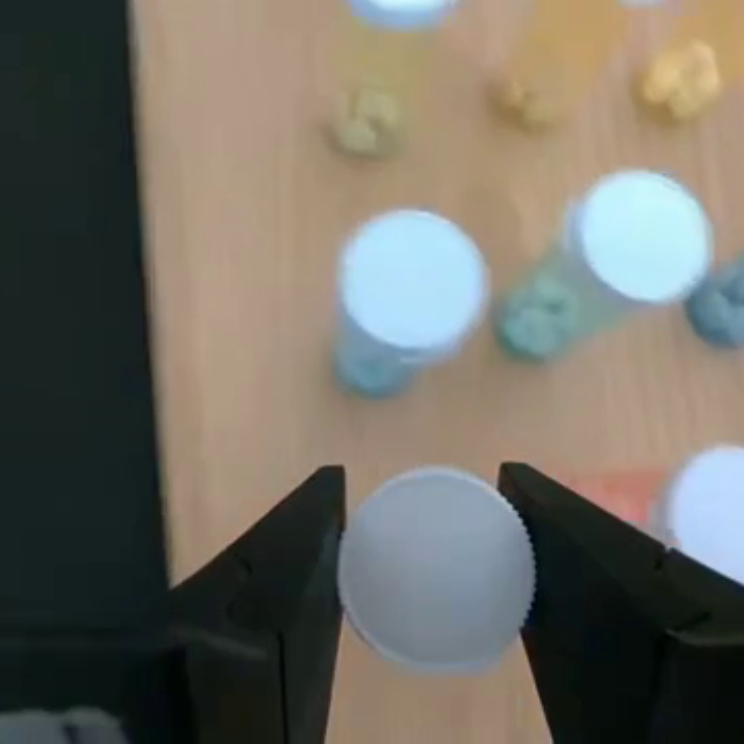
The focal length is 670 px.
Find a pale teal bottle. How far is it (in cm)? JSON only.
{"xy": [625, 265], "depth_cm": 12.6}
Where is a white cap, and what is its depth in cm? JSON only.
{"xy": [437, 559], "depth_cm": 8.9}
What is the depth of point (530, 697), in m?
0.163
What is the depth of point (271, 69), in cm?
19.3
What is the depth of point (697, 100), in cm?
19.3
